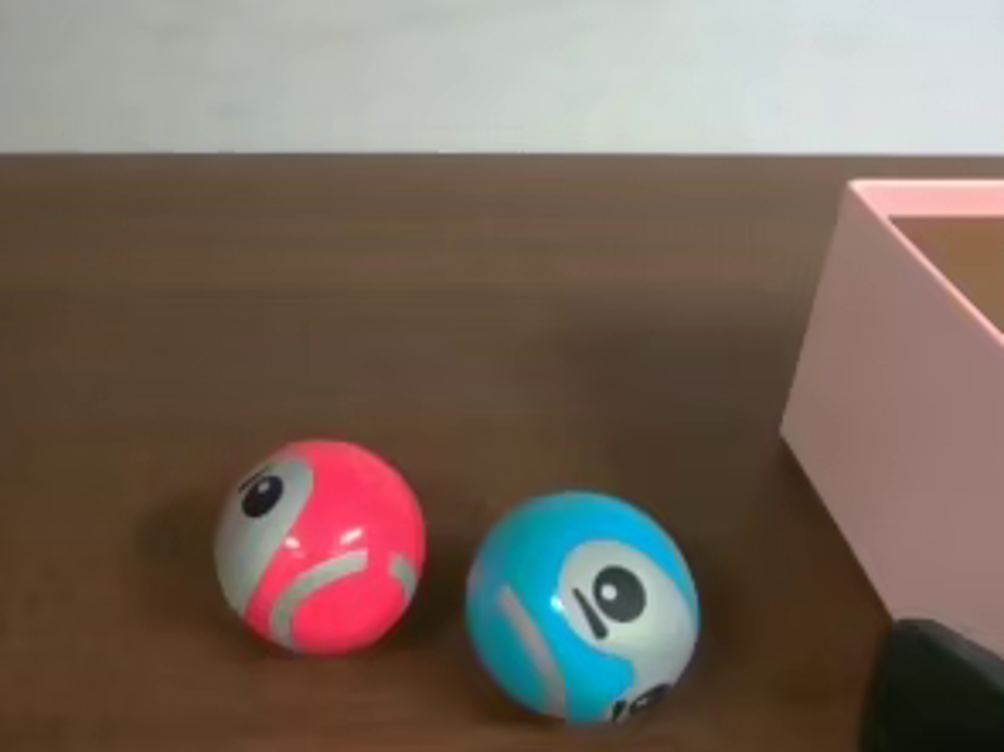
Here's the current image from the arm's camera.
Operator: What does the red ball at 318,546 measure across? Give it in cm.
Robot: About 5.6 cm, judging by the image.
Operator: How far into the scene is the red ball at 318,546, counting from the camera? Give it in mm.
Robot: It's about 282 mm away.
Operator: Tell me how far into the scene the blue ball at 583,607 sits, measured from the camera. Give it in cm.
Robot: Maybe 26.6 cm.
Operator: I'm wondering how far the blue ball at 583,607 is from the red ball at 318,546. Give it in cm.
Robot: ~6.7 cm
